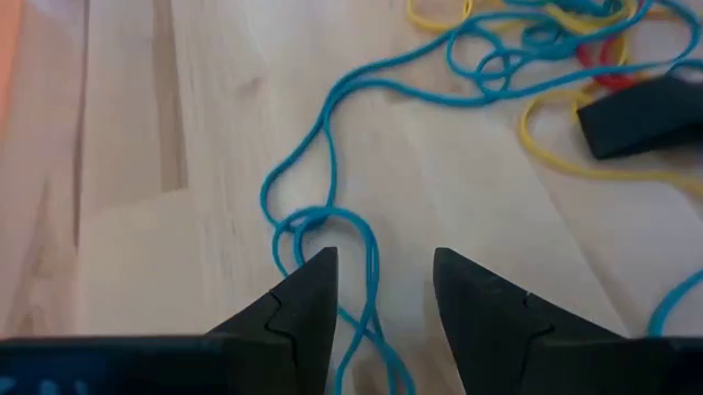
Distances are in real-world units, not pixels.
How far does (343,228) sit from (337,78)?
7.1 cm

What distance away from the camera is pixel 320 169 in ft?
0.453

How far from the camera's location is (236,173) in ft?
0.458

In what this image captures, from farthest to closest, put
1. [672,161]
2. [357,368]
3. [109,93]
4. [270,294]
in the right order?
[109,93]
[672,161]
[357,368]
[270,294]

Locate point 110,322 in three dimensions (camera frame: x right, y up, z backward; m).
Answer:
(-0.082, -0.041, -0.118)

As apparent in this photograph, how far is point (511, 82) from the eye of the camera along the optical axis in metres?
0.150

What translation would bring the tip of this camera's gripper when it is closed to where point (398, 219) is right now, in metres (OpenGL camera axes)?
(0.005, 0.012, -0.018)

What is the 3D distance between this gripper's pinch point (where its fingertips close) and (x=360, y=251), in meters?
0.016

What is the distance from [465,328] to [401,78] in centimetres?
11.1

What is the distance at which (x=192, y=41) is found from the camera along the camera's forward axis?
17.3 centimetres

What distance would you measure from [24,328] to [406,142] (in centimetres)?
14.9

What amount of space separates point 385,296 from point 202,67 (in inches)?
5.25

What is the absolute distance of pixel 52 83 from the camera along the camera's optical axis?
6.55 inches

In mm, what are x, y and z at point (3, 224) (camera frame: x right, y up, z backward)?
(-135, -9, -136)

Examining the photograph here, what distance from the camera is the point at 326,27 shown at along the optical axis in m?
0.172

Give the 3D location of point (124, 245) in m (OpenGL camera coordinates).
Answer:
(-0.084, -0.016, -0.129)

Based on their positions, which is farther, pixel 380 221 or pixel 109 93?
pixel 109 93

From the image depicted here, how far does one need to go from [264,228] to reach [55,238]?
0.080 meters

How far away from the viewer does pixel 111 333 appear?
0.381 ft

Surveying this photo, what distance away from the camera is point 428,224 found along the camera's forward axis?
0.126 metres

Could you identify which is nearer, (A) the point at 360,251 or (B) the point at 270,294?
(B) the point at 270,294

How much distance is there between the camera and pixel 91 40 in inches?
7.01

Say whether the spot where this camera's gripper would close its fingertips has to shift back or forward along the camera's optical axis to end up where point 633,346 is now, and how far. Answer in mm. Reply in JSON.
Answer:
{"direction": "back", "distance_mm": 70}

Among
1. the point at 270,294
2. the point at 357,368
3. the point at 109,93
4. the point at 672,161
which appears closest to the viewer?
the point at 270,294

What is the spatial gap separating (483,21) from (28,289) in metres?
0.215

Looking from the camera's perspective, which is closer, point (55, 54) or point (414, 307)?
point (414, 307)

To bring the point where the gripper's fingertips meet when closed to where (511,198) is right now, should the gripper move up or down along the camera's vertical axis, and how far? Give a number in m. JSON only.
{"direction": "up", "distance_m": 0.020}
